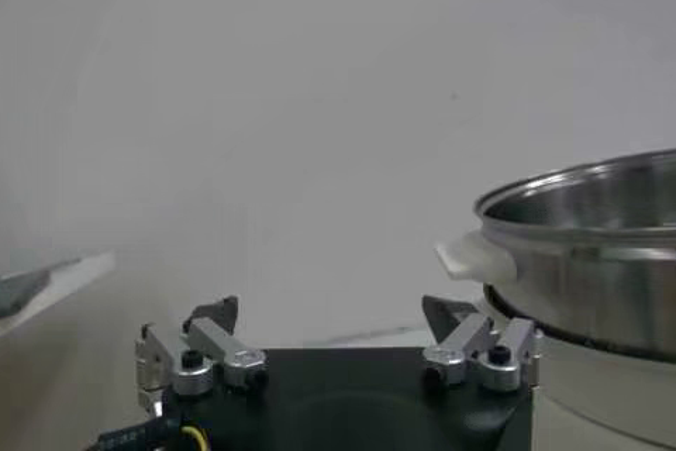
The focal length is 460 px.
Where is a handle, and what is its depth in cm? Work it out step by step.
Pixel: (476, 261)
Endpoints: (438, 257), (511, 257)
Span in pixels = 511 - 438 = 73 px
True span ≈ 5.5 cm
Depth = focal length * true span / span in pixels = 460 * 5.5 / 73 = 34.7 cm
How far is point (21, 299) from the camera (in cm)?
42.3
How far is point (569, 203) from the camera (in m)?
0.452
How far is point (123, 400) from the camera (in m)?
0.755
